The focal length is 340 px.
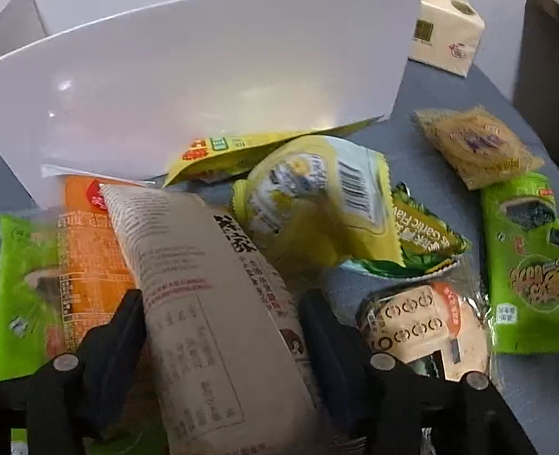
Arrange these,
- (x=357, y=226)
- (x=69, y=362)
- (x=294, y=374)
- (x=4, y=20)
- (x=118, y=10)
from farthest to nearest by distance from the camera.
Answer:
1. (x=118, y=10)
2. (x=4, y=20)
3. (x=357, y=226)
4. (x=294, y=374)
5. (x=69, y=362)

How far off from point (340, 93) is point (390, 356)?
0.609 ft

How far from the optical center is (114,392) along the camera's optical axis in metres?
0.070

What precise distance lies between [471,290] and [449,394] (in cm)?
11.8

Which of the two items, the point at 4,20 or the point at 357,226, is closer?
the point at 357,226

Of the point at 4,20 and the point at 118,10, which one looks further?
the point at 118,10

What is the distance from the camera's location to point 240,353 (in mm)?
87

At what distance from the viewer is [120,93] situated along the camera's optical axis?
154 mm

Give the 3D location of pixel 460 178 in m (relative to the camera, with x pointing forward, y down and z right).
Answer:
(0.237, -0.035, 0.144)

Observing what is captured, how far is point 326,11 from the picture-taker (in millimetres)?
160

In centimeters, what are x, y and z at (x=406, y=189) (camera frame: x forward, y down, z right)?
(19.2, -2.2, 7.6)

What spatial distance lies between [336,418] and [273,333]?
32mm

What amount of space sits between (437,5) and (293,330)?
0.341 m

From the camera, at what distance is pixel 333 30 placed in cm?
17.2

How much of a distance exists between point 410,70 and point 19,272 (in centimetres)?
37.3

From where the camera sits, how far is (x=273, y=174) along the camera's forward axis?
14.6cm

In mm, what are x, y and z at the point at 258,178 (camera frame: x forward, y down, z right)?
(150, -22, -9)

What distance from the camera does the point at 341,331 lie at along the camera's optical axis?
0.309ft

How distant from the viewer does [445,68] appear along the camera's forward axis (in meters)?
0.318

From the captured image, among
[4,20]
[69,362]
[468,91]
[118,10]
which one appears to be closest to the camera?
[69,362]

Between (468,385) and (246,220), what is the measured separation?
0.111 m

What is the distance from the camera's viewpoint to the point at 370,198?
14.2cm

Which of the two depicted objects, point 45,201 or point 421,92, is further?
point 421,92
